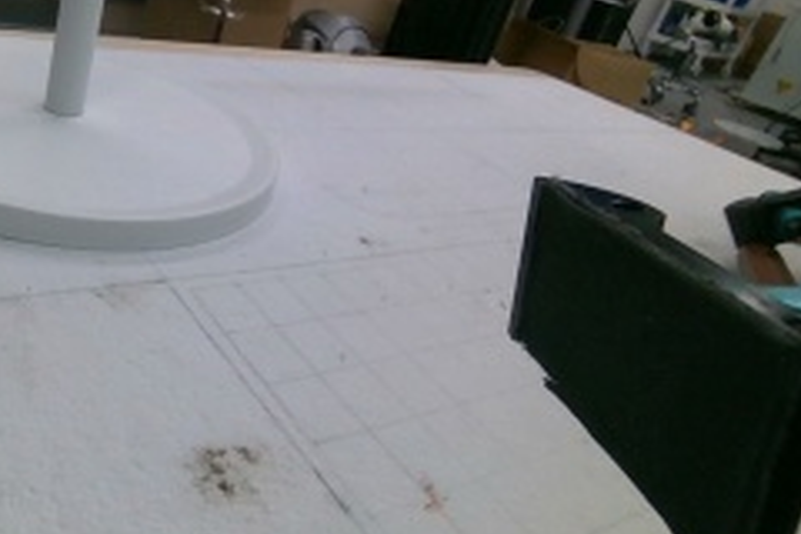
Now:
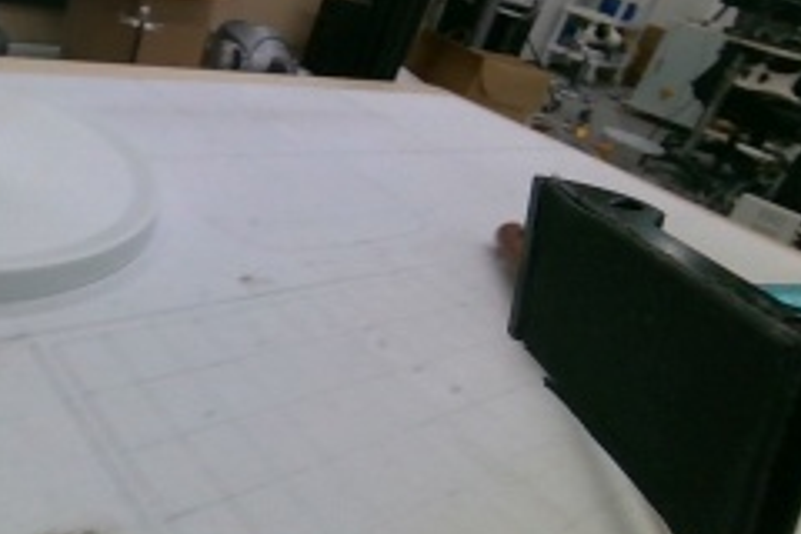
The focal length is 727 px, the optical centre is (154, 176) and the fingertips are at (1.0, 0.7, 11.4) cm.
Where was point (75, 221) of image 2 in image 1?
[200, 181]
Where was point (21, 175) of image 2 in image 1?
[146, 139]
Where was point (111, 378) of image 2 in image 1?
[248, 321]
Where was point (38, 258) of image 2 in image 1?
[171, 212]
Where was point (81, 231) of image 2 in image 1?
[208, 190]
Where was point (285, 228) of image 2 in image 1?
[396, 197]
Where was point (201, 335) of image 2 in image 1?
[328, 288]
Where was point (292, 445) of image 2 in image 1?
[423, 388]
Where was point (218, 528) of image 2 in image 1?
[362, 455]
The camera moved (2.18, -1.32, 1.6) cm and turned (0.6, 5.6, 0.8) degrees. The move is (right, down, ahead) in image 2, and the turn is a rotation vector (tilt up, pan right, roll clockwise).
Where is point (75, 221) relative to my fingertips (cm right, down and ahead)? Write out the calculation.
Same point in image 1: (200, 181)
Lens distortion: small
Without the rotation = (200, 181) rotated by (-0.6, -5.6, -0.8) degrees = (129, 188)
Disparity in x = 129 - 75 = 54 px
Pixels from centre = 129 - 154 = -25 px
Depth = (focal length * move right - pixels from centre * move ahead) / disparity = (727 * 2.18 - (-25) * 1.6) / 54 = (1584.86 - (-40)) / 54 = 1624.86 / 54 = 30.1 cm
Right of the camera = (x - centre x) * depth / focal length = (75 - 154) * 30.1 / 727 = -3.3 cm
Down from the camera = (y - centre y) * depth / focal length = (221 - 176) * 30.1 / 727 = 1.9 cm
Offset = (right, down, depth) - fingertips = (-3.3, 1.9, 30.1) - (1.0, 0.7, 11.4) = (-4.3, 1.2, 18.7) cm
Would the fingertips close on that exact spot? no
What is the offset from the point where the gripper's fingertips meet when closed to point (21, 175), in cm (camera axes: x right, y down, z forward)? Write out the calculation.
Same point in image 1: (146, 139)
Lens distortion: small
Without the rotation = (146, 139) rotated by (-0.6, -5.6, -0.8) degrees = (74, 147)
Disparity in x = 74 - 21 = 53 px
Pixels from centre = 74 - 154 = -80 px
Depth = (focal length * move right - pixels from centre * move ahead) / disparity = (727 * 2.18 - (-80) * 1.6) / 53 = (1584.86 - (-128)) / 53 = 1712.86 / 53 = 32.3 cm
Right of the camera = (x - centre x) * depth / focal length = (21 - 154) * 32.3 / 727 = -5.9 cm
Down from the camera = (y - centre y) * depth / focal length = (175 - 176) * 32.3 / 727 = 0.0 cm
Offset = (right, down, depth) - fingertips = (-5.9, 0.0, 32.3) - (1.0, 0.7, 11.4) = (-6.9, -0.7, 20.9) cm
Would the fingertips close on that exact spot? no
